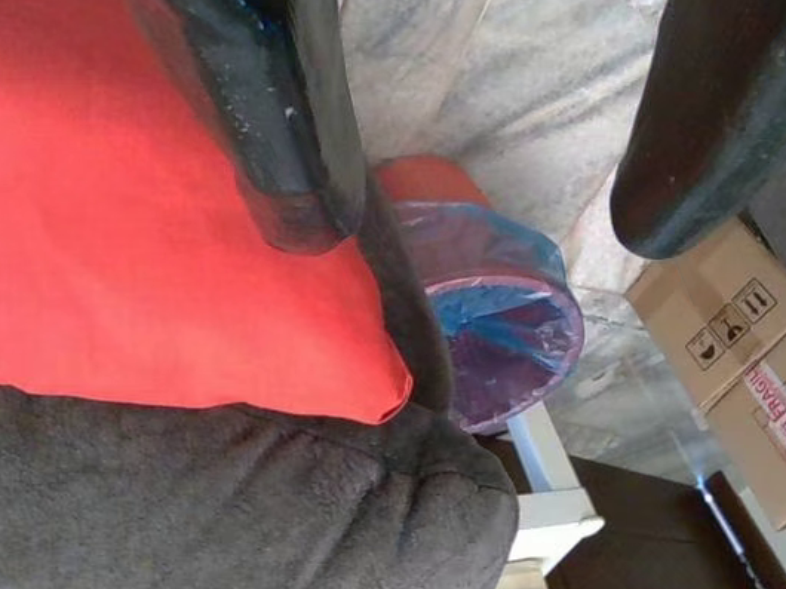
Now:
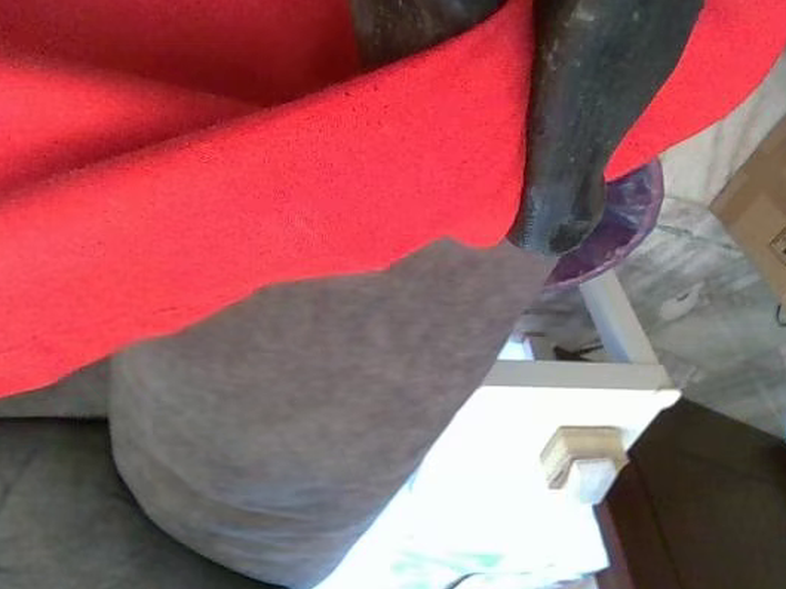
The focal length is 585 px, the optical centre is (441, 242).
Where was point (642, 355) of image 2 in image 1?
[564, 480]
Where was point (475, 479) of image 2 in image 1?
out of view
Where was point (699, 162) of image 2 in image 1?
[613, 256]
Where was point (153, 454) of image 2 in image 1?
out of view
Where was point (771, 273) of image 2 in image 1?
[689, 378]
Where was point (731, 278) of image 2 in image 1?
[647, 355]
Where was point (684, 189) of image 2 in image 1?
[599, 281]
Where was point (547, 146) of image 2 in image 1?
on the gripper
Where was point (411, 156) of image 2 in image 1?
moved
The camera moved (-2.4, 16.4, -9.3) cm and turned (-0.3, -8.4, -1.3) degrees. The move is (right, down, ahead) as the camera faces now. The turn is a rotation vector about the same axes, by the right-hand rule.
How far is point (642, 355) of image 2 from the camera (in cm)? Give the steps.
Same point in image 1: (564, 480)
Lens distortion: small
Without the rotation = (564, 480) rotated by (0.3, 8.4, 1.3) degrees = (651, 490)
Disparity in y = 490 - 355 = 135 px
Pixels from centre = 490 - 242 = 248 px
Depth = (focal length × move down - pixels from centre × move ahead) / disparity = (585 × 16.4 - 248 × (-9.3)) / 135 = (9594 - (-2306.4)) / 135 = 11900.4 / 135 = 88.2 cm
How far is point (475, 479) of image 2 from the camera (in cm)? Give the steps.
Same point in image 1: out of view, so can't triangulate
Depth by eye ≈ 94.7 cm
